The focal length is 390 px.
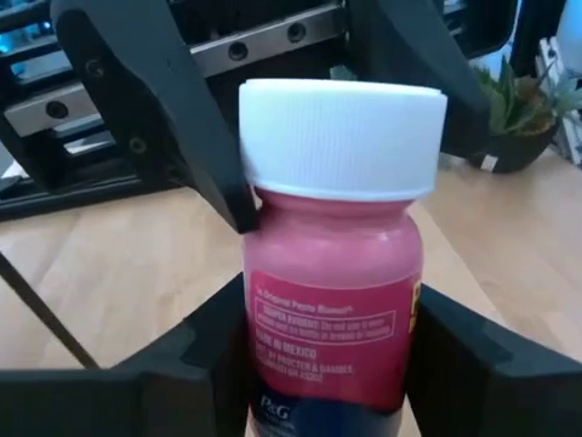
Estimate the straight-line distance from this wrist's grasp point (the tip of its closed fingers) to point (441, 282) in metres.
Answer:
0.26

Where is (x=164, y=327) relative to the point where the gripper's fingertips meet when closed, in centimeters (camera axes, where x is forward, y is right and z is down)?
(22.8, -11.9, 7.4)

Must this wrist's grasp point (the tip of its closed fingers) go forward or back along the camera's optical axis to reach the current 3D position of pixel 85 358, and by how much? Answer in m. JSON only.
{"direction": "forward", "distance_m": 0.184}

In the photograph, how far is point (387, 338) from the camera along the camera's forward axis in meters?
0.07

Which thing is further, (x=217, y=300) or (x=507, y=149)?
(x=507, y=149)

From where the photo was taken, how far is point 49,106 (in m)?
0.12

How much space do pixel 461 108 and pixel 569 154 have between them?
1.504ft

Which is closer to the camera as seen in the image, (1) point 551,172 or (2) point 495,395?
(2) point 495,395

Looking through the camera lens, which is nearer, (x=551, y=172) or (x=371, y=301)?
(x=371, y=301)

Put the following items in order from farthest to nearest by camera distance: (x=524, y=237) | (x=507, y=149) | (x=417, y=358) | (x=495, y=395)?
(x=507, y=149) > (x=524, y=237) > (x=417, y=358) > (x=495, y=395)

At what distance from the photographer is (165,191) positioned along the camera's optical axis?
1.657ft

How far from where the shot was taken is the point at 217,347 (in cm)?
6.5

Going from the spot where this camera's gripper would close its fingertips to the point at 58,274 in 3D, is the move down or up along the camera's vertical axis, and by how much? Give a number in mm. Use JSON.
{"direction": "down", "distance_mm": 39}

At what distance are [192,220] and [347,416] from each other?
39.6 cm

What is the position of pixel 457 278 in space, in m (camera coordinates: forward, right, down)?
(0.339, 0.144, 0.052)

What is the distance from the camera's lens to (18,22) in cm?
10.9

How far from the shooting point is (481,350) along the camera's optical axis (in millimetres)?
63

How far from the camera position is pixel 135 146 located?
11.9 cm

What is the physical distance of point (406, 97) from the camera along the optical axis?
6.5 centimetres

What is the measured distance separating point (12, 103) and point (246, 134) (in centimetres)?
10.0

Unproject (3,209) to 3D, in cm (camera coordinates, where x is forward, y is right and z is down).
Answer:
(48.8, -36.3, -1.1)

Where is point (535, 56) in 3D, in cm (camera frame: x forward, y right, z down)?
(47.5, 29.6, -19.6)

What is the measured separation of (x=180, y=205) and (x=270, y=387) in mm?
421

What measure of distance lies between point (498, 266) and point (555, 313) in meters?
0.06

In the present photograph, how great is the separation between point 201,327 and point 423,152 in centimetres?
5.1

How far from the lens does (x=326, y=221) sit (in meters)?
0.07

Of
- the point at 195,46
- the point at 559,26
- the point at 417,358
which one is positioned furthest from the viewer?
the point at 559,26
